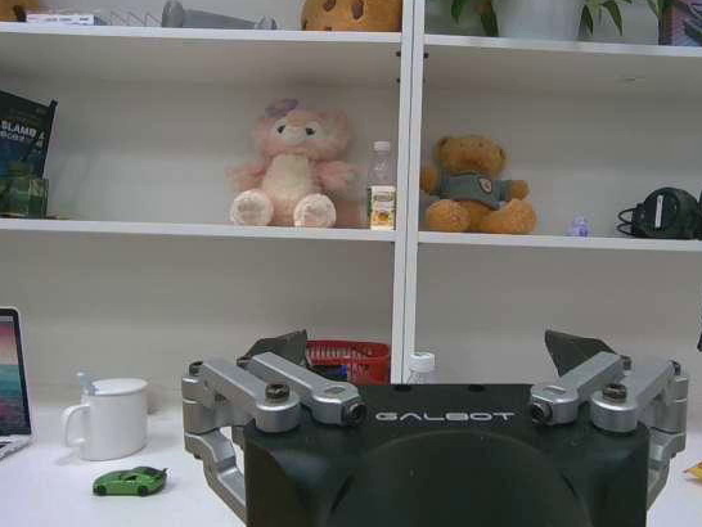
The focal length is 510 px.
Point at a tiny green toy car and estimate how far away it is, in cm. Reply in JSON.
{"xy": [130, 478], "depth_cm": 62.1}
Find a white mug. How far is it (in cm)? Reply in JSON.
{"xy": [111, 418], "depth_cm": 71.2}
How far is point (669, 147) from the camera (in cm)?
112.1
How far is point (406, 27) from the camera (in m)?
0.881
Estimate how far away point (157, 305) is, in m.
1.081
